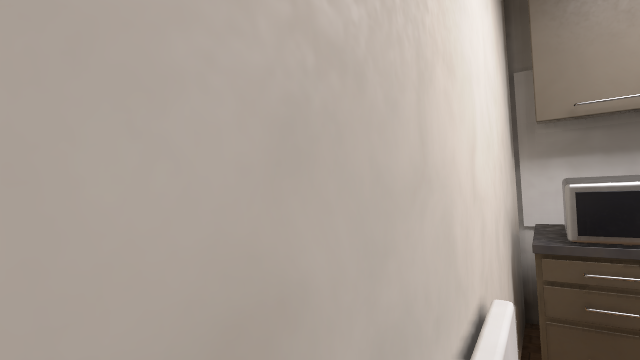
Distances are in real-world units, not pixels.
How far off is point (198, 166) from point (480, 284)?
1.32 m

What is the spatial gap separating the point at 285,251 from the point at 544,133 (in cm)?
301.1

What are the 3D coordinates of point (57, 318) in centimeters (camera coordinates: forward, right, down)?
(19.9, -15.7, 8.3)

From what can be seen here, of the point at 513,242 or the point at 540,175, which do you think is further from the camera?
the point at 540,175

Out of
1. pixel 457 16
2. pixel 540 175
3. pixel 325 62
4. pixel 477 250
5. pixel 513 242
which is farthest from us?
pixel 540 175

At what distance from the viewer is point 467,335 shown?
3.516ft

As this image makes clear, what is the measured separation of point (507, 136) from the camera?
2.47m

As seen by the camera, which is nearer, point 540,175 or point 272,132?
point 272,132

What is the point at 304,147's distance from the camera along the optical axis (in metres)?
0.41

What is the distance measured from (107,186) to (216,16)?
0.18 meters

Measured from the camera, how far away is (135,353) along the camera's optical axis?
23.4 centimetres

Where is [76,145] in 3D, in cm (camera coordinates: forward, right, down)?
(21.1, -15.5, -2.2)

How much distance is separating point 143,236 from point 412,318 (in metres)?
0.59

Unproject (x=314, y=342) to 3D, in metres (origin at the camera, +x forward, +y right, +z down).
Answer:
(0.404, -0.007, 0.198)

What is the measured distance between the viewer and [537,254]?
2.08 meters

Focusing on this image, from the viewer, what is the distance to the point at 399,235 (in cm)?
64.5

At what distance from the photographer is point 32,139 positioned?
7.61 inches

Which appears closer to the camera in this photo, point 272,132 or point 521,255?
point 272,132

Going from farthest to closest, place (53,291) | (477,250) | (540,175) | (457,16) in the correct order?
(540,175) → (477,250) → (457,16) → (53,291)

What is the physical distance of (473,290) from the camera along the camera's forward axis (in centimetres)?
118.5

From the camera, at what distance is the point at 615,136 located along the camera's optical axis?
8.047 ft

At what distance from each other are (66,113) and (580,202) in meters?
2.40

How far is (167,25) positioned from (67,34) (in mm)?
75
